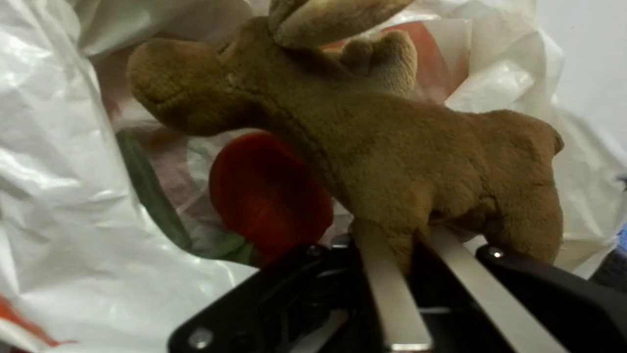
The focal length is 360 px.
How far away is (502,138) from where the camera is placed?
12.7cm

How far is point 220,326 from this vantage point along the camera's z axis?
83 mm

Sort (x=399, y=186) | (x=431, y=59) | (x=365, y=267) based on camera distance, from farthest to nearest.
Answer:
1. (x=431, y=59)
2. (x=399, y=186)
3. (x=365, y=267)

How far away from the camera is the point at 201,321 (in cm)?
8.4

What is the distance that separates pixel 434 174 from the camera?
0.394 ft

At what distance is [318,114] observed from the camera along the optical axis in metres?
0.128

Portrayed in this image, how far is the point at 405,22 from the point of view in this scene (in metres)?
0.216

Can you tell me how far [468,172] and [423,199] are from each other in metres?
0.018

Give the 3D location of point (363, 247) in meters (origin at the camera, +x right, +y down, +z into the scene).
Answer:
(0.014, 0.020, 0.106)

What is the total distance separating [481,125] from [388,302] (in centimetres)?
7.9

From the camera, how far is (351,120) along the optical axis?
0.416 ft

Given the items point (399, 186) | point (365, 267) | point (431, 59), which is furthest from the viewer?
point (431, 59)

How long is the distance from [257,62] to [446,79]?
6.01 inches

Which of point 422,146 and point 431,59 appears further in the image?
point 431,59

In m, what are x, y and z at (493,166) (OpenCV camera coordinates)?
(0.061, -0.004, 0.123)

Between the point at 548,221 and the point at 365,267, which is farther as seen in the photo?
the point at 548,221

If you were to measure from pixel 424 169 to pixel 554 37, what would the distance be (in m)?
0.191

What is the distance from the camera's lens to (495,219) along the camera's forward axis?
125mm

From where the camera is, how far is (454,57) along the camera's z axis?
0.758ft

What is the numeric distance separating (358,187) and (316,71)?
4.5 cm

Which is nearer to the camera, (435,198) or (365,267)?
(365,267)

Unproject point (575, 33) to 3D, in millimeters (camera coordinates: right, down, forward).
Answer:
(171, -96, 237)
